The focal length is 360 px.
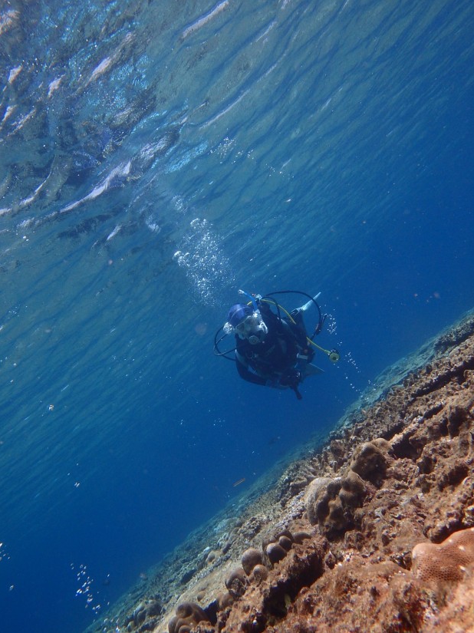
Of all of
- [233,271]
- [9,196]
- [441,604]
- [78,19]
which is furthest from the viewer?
[233,271]

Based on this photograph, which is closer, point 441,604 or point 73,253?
point 441,604

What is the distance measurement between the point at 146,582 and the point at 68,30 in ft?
61.2

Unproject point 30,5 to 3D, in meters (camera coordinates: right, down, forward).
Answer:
(-4.10, -6.16, 7.17)

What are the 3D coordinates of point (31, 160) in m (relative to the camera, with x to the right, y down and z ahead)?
(-5.58, -4.24, 9.83)

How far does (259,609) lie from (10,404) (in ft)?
65.8

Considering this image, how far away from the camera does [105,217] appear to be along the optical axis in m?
13.9

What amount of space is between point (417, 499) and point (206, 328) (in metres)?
30.0

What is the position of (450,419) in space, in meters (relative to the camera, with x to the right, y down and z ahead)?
(1.92, 0.92, 3.26)

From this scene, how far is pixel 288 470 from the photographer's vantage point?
940 centimetres

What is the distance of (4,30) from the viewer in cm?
729

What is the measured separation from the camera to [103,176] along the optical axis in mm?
12280

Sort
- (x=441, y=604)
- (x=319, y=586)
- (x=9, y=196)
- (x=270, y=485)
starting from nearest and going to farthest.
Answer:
(x=441, y=604)
(x=319, y=586)
(x=9, y=196)
(x=270, y=485)

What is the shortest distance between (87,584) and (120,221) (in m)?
87.7

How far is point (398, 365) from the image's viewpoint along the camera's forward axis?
61.8 ft

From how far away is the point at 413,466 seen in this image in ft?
11.0

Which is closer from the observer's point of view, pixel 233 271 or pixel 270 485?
pixel 270 485

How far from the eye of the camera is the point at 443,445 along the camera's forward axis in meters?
3.08

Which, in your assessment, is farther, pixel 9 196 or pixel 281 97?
pixel 281 97

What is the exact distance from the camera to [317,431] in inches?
851

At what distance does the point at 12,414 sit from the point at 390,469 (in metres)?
21.4

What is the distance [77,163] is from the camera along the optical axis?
433 inches

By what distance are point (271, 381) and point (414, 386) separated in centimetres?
435
